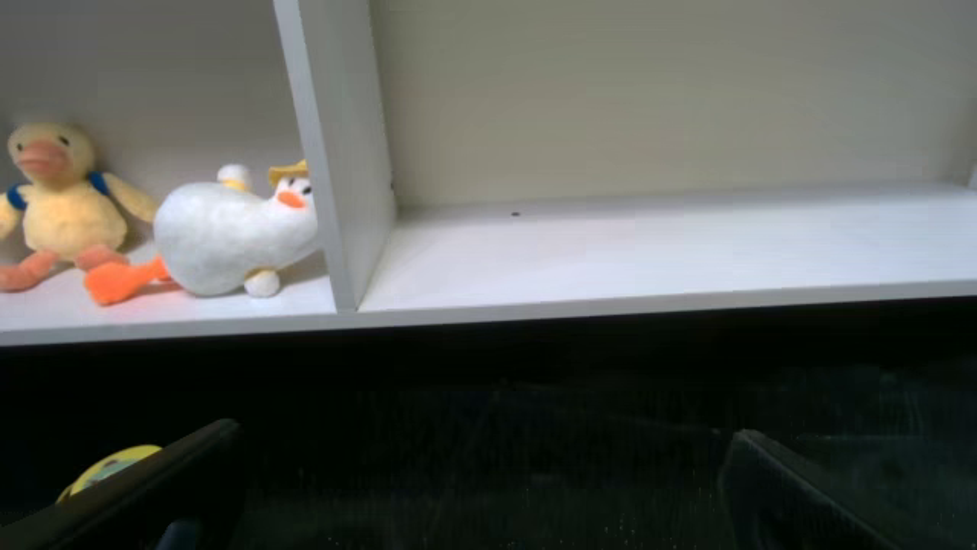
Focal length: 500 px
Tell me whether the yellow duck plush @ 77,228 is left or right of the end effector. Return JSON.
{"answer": "left"}
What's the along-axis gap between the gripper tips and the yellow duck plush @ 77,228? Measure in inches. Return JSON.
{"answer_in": 10.8}
